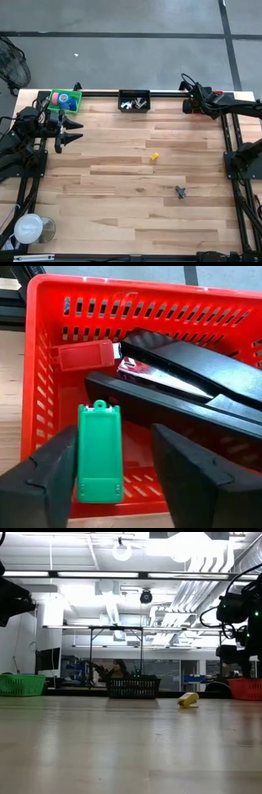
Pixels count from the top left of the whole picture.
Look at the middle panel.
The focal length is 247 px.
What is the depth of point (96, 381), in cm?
12.3
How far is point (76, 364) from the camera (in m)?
0.13
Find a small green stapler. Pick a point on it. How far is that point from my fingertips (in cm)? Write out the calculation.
Where the fingertips would meet: pixel (118, 435), depth ≈ 10.9 cm
Small green stapler: pixel (99, 450), depth ≈ 9.5 cm
Ahead = object depth - fingertip depth = 9.5 - 10.9 = -1.4 cm
Right of the fingertips ≈ -0.9 cm
Down from the fingertips ≈ 0.3 cm
Total distance = √(ahead² + right² + down²) = √((-1.4)² + (-0.9)² + 0.3²) = 1.7 cm
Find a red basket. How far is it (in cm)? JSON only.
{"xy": [45, 368], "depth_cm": 13.2}
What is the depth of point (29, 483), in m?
0.06
